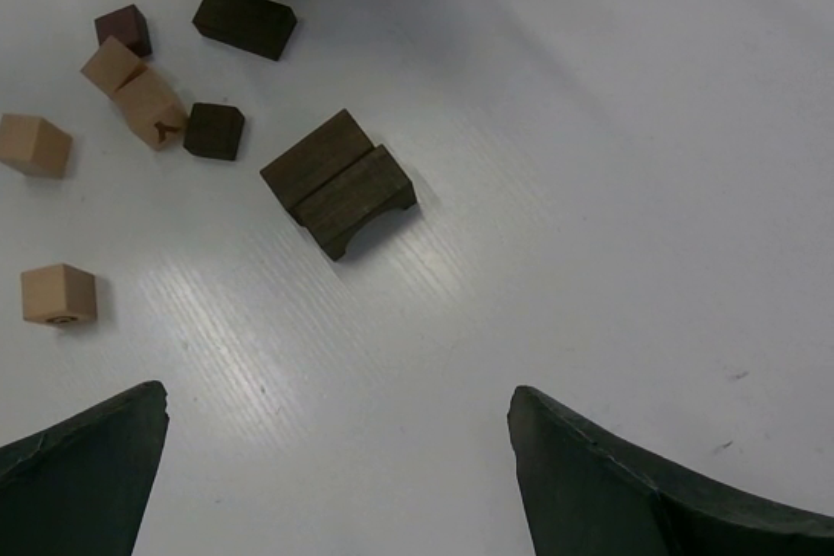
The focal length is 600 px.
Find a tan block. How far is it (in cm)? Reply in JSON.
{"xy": [58, 292], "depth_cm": 34.7}
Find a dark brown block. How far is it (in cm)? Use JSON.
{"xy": [248, 22], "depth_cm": 36.7}
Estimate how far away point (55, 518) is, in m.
0.097
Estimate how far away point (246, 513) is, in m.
0.335
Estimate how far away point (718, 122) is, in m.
0.317
